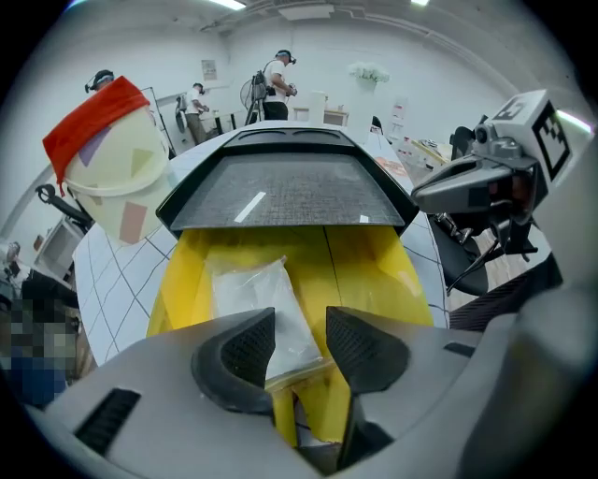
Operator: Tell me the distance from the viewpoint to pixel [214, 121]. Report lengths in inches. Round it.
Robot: 93 inches.
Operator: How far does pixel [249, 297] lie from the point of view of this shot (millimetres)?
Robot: 105 millimetres.
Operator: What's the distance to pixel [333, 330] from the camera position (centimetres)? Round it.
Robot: 9 centimetres.
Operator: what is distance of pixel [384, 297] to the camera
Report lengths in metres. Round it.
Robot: 0.11 metres.
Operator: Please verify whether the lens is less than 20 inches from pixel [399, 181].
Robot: Yes.
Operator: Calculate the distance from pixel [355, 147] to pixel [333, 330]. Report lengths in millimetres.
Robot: 224 millimetres.
